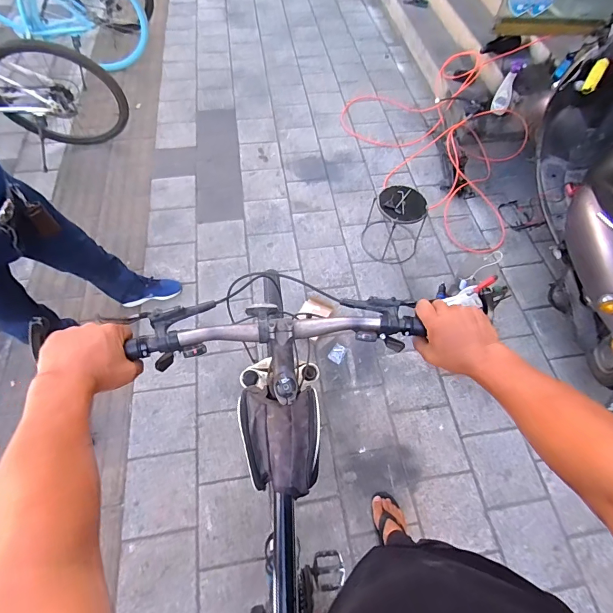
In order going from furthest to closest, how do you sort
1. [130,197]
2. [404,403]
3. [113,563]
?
[130,197] > [404,403] > [113,563]

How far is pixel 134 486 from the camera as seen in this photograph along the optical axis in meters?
1.367

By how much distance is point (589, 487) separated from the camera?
1.181ft

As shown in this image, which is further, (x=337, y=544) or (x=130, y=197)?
(x=130, y=197)

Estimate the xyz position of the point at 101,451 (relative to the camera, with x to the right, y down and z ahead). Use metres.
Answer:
(-0.723, 0.509, 1.394)

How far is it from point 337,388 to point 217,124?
178.8 cm

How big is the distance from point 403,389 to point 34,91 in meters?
2.209

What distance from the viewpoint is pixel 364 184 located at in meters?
2.098

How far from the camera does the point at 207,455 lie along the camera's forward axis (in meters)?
1.437

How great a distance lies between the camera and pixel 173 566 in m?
1.255

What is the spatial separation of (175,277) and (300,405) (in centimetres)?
130.1

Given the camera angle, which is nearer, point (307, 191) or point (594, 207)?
point (594, 207)

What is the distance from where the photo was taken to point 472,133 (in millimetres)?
2113

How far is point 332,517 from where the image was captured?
4.364 feet

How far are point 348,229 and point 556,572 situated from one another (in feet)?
5.189

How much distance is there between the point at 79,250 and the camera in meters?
1.283

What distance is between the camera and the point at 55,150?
7.053ft

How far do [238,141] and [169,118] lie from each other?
49.4 centimetres

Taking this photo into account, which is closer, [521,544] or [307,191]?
[521,544]

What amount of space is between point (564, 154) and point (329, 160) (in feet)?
3.936

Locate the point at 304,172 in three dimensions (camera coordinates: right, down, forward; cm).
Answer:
(-0.9, -77.4, 216.1)

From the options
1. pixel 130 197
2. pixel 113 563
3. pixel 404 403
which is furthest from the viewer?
pixel 130 197

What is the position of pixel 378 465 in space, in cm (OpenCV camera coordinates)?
(26.6, 57.8, 141.0)
